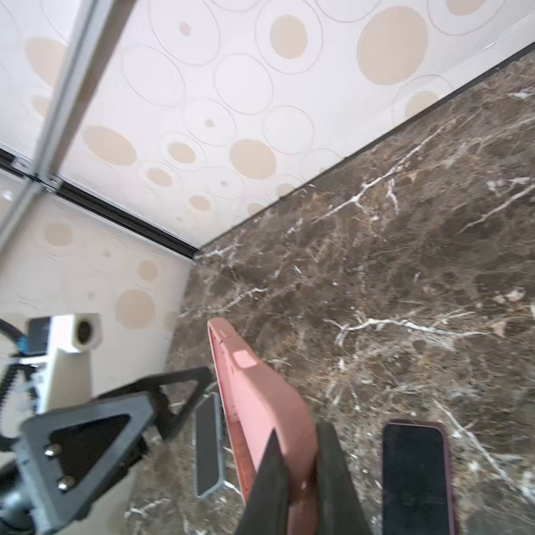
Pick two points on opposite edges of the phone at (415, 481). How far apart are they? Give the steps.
Real size: about 6.8 cm
Edge pixels: (382, 481), (449, 481)
Size in pixels = 449 - 382 = 67 px
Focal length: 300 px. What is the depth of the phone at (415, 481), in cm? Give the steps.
Distance = focal length * real size / size in pixels = 300 * 6.8 / 67 = 30.4 cm
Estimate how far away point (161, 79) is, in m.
0.53
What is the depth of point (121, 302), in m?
0.83
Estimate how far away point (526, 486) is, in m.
0.25
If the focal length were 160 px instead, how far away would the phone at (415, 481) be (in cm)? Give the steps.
Distance = focal length * real size / size in pixels = 160 * 6.8 / 67 = 16.2 cm
